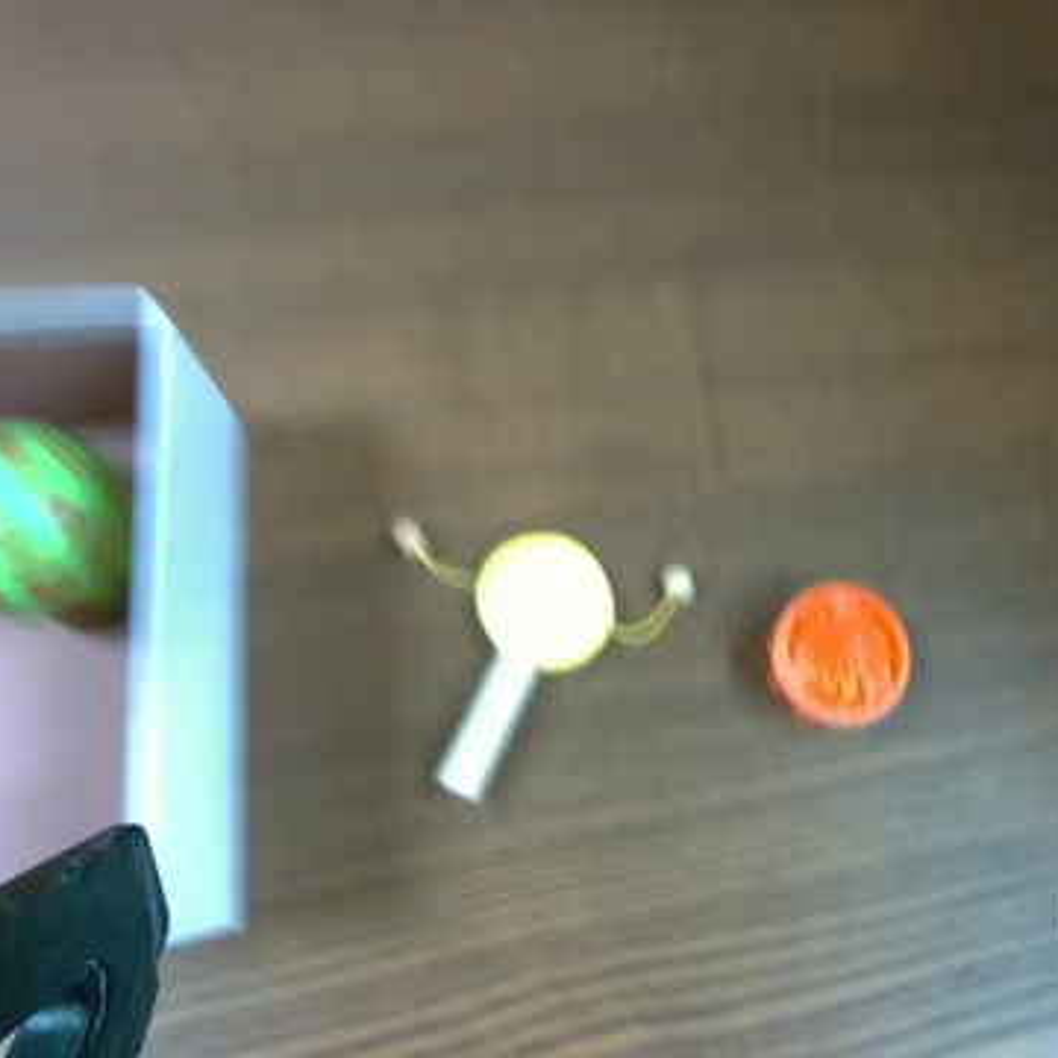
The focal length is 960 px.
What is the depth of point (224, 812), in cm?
32.0
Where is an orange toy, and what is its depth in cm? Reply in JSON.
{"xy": [841, 645], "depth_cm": 35.3}
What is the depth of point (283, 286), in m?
0.401
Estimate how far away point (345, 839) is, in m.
0.335
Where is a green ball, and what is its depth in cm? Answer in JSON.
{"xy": [19, 495], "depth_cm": 29.7}
